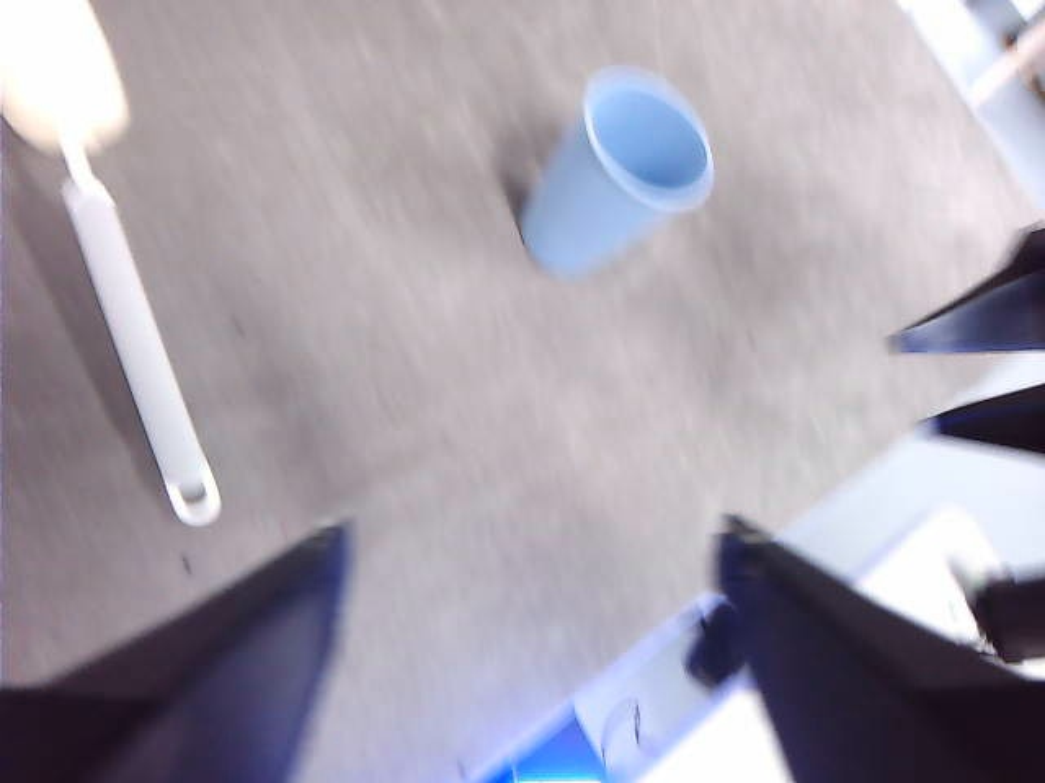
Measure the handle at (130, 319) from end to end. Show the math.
Physical size ≈ 17.2 cm
Edges: (80, 178), (204, 524)
Size in pixels = √((204 - 80)² + (524 - 178)²) = 368 px
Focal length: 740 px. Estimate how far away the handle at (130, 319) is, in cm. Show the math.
Depth = focal length × physical size / size in pixels = 740 × 17.2 / 368 = 34.6 cm
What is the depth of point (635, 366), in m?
0.48
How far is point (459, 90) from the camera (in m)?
0.51
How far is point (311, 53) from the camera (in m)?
0.47
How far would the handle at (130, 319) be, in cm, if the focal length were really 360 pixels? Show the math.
Depth = focal length × physical size / size in pixels = 360 × 17.2 / 368 = 16.8 cm
